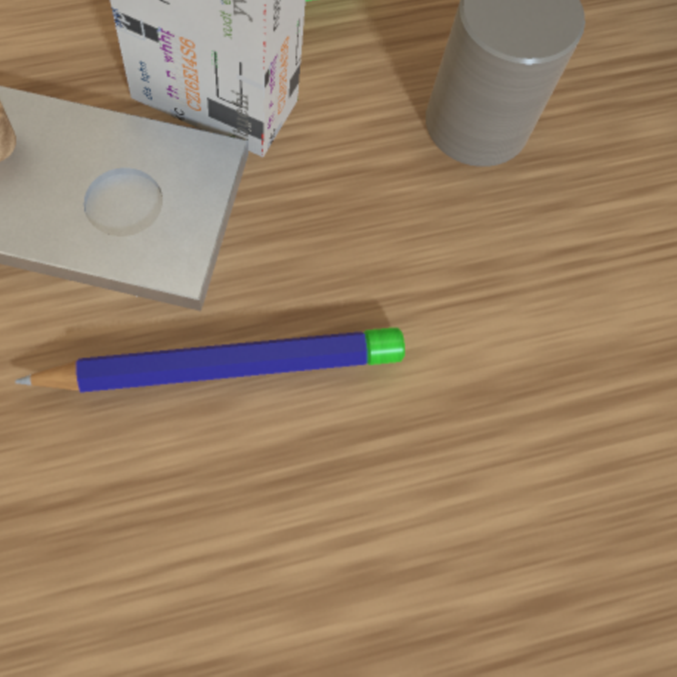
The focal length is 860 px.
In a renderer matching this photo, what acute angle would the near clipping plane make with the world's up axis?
About 68°
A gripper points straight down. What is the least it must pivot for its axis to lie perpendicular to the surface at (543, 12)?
About 0°
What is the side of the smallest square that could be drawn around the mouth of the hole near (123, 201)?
About 2.5 cm
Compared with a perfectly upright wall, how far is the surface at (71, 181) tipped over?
About 90°
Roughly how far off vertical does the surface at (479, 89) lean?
About 0°
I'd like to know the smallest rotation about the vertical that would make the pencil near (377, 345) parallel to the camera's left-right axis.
About 8°
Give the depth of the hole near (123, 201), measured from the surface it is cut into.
About 0.3 cm
